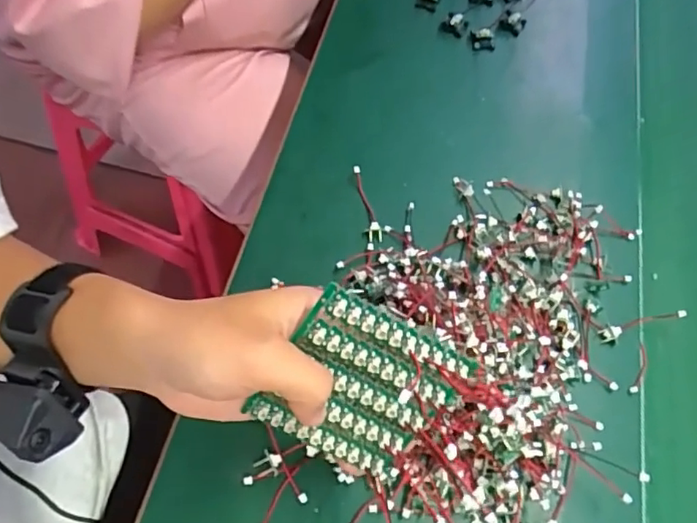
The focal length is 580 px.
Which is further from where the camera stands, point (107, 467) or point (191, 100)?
point (191, 100)

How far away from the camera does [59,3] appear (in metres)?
0.493

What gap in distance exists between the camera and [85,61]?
53.8 centimetres

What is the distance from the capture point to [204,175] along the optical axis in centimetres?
68.2

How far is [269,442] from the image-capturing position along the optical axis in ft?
1.185

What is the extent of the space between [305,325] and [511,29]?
1.460 ft

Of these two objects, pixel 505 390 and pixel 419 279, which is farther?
pixel 419 279

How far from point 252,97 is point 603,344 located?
1.460 ft

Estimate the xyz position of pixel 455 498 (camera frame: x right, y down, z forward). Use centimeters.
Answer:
(6.5, 14.3, 35.2)

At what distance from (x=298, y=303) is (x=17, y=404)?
0.148 m

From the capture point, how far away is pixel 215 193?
69.5 centimetres

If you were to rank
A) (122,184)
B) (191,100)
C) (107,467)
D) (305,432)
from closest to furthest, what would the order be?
(305,432) < (107,467) < (191,100) < (122,184)

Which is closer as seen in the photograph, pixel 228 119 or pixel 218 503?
pixel 218 503

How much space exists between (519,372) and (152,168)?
3.795ft

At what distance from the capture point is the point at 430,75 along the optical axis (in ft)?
1.760

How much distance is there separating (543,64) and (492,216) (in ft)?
0.666

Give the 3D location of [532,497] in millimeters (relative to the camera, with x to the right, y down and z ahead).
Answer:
(113, 144, 357)

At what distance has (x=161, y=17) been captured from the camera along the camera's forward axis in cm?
63.3

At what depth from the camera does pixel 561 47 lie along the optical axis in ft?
1.912

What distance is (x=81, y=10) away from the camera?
50.1 cm

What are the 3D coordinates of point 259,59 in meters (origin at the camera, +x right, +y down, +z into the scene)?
(-0.106, -0.239, 0.694)

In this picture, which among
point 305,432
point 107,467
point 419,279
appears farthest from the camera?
point 107,467

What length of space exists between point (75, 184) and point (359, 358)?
3.180 ft
